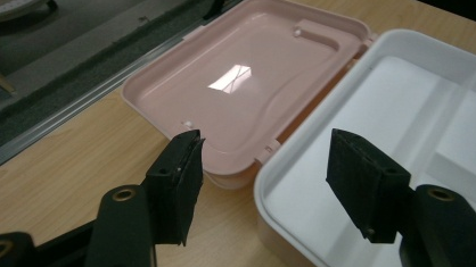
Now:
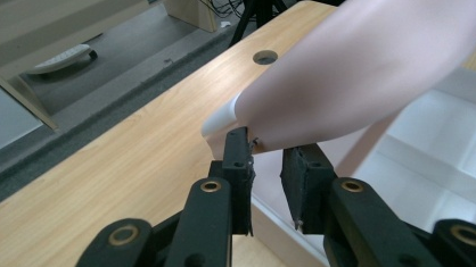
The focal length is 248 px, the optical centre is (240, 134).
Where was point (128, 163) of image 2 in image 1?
[111, 152]
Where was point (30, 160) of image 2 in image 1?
out of view
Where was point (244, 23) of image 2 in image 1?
out of view
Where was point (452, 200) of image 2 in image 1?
hidden
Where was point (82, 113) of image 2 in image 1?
[44, 74]
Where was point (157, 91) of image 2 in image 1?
[132, 54]
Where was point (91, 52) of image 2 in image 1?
[49, 2]
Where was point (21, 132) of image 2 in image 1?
out of view
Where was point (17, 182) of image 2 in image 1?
out of view
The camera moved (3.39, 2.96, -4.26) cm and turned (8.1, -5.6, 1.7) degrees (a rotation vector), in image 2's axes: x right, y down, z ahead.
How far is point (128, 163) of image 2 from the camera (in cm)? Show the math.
In image 1: (111, 152)
Lens distortion: small
Corrected for the turn = (111, 152) rotated by (-8.1, 5.6, -1.7) degrees = (139, 190)
Disparity in y = 190 − 163 = 27 px
Pixels from centre = 190 − 134 = 56 px
Depth = (focal length × move down − pixels from centre × move ahead) / disparity = (248 × 2.96 − 56 × (-4.26)) / 27 = (734.08 − (-238.56)) / 27 = 972.64 / 27 = 36.0 cm
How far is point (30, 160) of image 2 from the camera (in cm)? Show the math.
In image 1: out of view, so can't triangulate
Depth ≈ 119.0 cm
